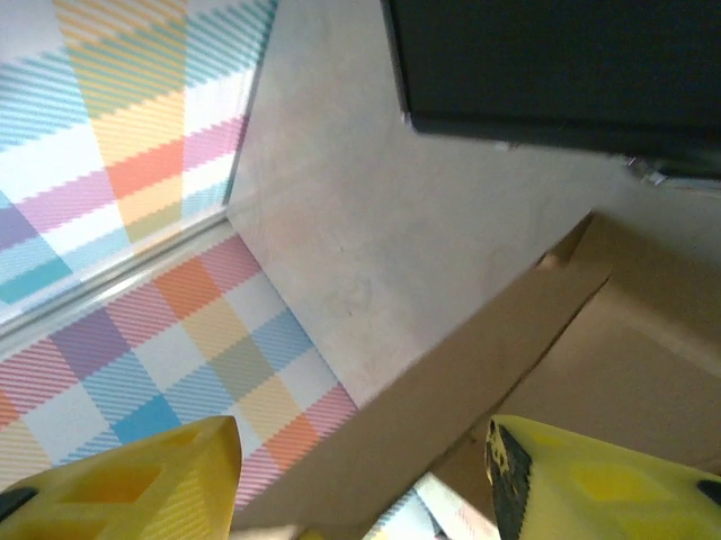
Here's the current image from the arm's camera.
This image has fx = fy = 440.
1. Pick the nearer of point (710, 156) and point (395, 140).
point (710, 156)
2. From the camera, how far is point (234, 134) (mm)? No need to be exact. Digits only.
558
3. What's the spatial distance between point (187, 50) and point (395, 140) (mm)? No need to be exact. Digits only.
191
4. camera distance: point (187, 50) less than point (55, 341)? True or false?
true
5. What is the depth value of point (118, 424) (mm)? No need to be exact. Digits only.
705
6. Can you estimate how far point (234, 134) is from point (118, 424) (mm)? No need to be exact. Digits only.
500
